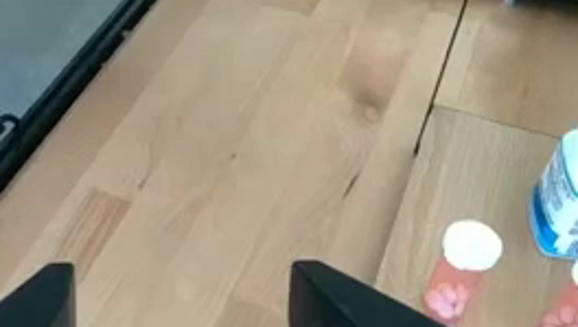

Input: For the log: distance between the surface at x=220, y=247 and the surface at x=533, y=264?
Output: Around 19.2 centimeters
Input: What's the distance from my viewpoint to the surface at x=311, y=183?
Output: Around 53.8 centimeters
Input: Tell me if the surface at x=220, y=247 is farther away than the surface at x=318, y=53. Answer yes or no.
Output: No
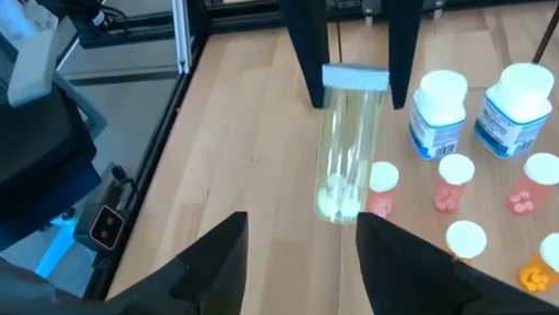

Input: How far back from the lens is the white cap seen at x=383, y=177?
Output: Around 30.7 centimeters
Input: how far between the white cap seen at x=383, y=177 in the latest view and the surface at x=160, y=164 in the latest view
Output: Around 34.2 centimeters
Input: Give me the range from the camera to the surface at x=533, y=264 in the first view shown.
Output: Around 45.0 centimeters
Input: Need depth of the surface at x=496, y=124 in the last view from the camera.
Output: Around 34.2 centimeters
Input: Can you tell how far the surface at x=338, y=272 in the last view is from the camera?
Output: Around 37.1 centimeters
